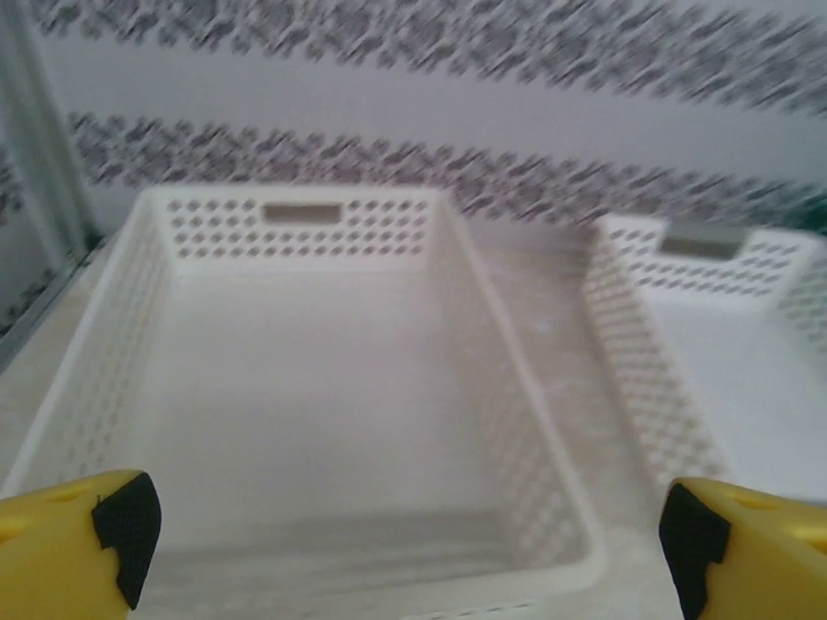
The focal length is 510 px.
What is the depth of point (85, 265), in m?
0.488
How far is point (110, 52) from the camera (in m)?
0.415
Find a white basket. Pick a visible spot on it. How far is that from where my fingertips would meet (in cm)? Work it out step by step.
Where the fingertips would meet: at (409, 499), depth ≈ 9.4 cm
White basket: at (300, 354), depth ≈ 39.4 cm
Forward = object depth - fingertip depth = 39.4 - 9.4 = 30.0 cm
Right of the fingertips ≈ -8.1 cm
Down from the fingertips ≈ -0.3 cm
Distance = √(forward² + right² + down²) = √(30.0² + (-8.1)² + (-0.3)²) = 31.1 cm
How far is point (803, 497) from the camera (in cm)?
33.9
